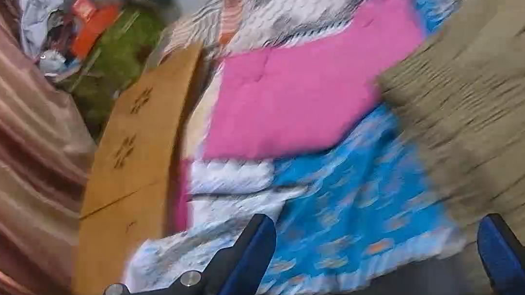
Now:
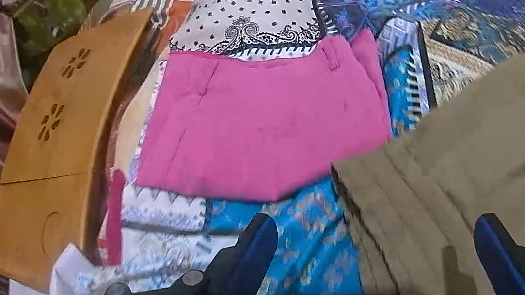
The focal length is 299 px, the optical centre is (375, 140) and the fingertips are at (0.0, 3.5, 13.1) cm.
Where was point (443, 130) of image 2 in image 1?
[465, 22]
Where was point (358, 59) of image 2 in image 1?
[390, 10]
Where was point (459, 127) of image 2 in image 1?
[481, 17]
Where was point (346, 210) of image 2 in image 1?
[398, 119]
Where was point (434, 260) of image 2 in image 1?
[476, 121]
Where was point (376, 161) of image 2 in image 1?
[410, 62]
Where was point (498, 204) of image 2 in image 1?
[520, 50]
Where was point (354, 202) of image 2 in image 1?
[399, 102]
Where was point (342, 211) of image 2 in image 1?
[395, 120]
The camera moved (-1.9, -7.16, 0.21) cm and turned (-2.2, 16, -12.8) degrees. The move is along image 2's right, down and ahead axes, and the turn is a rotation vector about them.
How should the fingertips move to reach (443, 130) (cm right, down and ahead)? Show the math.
In image 1: (465, 22)
Lens distortion: too large to triangulate
Estimated depth ≈ 19.4 cm
Right of the camera = (x - centre x) × depth / focal length = (443 - 375) × 19.4 / 299 = 4.4 cm
Down from the camera = (y - centre y) × depth / focal length = (130 - 140) × 19.4 / 299 = -0.6 cm
From the fingertips = (right, down, depth) - fingertips = (4.4, -0.6, 19.4) - (0.0, 3.5, 13.1) = (4.4, -4.1, 6.3) cm
Between the fingers? no
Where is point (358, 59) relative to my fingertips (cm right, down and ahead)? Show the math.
In image 1: (390, 10)
Lens distortion: too large to triangulate
Estimated depth ≈ 28.1 cm
Right of the camera ≈ -1.6 cm
Down from the camera ≈ -7.8 cm
From the fingertips = (right, down, depth) - fingertips = (-1.6, -7.8, 28.1) - (0.0, 3.5, 13.1) = (-1.6, -11.3, 15.0) cm
Between the fingers? no
